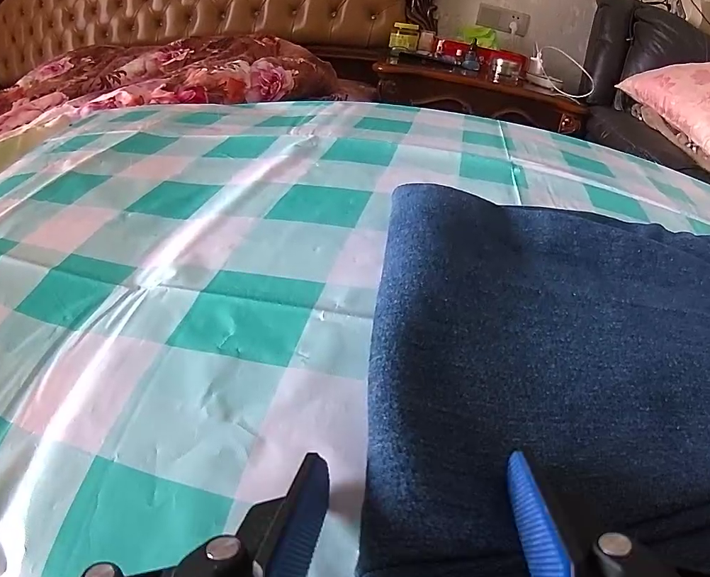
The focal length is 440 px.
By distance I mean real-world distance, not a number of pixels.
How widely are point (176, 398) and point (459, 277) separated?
0.396 feet

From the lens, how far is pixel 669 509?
94 millimetres

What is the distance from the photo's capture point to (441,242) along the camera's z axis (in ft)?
0.629

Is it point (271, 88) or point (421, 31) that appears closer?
point (271, 88)

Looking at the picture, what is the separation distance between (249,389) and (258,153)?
26.6 cm

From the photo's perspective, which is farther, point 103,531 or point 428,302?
point 428,302

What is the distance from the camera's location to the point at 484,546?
3.51 inches

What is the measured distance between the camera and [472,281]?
17.6 cm

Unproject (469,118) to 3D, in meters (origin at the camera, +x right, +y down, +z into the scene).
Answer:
(0.138, -0.223, 0.522)

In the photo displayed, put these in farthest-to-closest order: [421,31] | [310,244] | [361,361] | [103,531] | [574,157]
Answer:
1. [421,31]
2. [574,157]
3. [310,244]
4. [361,361]
5. [103,531]

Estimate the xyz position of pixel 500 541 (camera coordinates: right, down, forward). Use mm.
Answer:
(35, 62, 90)

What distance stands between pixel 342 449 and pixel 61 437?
0.109 metres

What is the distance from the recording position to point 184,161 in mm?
356

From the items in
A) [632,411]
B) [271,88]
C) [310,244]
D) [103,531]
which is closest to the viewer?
[103,531]

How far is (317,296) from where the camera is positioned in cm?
19.8

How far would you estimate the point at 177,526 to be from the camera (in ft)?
0.359

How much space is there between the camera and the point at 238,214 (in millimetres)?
267

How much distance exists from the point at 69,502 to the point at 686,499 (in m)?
0.203

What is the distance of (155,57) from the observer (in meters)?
1.073

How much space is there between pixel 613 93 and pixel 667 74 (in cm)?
25.6

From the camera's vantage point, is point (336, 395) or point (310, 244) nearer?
point (336, 395)

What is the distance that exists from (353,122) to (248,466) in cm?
41.0

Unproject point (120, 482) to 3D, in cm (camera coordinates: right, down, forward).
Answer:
(-8.1, 5.9, 12.0)
